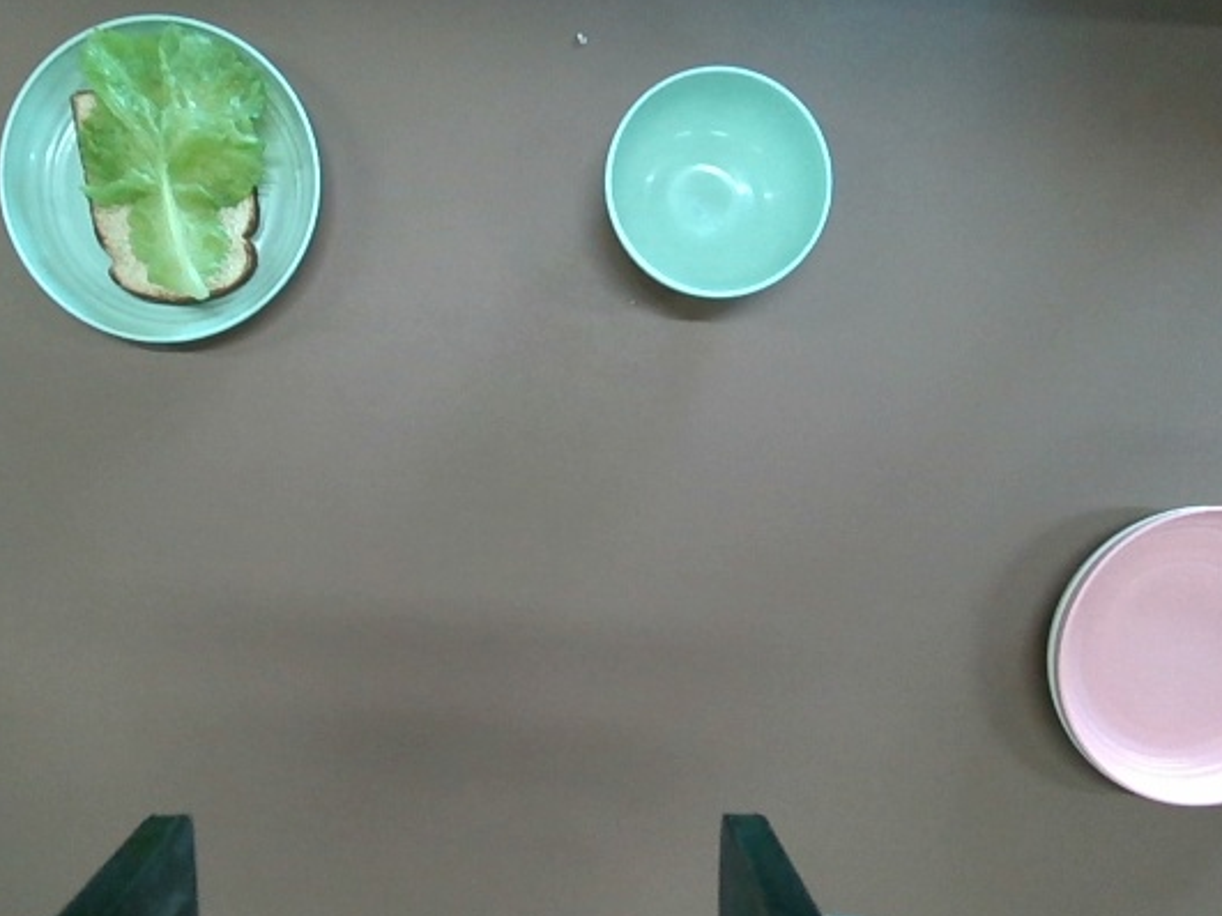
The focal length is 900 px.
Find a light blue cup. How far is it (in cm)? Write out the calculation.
Pixel: (721, 159)
Endpoints: (719, 67), (719, 298)
Apparent span = 298 − 67 = 231 px
Real span ≈ 13.6 cm
Depth = focal length × real span / apparent span = 900 × 13.6 / 231 = 53.0 cm
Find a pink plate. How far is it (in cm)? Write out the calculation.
Pixel: (1149, 620)
Endpoints: (1148, 521), (1148, 797)
Apparent span = 797 − 521 = 276 px
Real span ≈ 18.0 cm
Depth = focal length × real span / apparent span = 900 × 18.0 / 276 = 58.7 cm
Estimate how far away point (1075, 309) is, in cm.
57.8
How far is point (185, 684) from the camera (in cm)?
59.4
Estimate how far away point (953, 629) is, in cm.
59.3
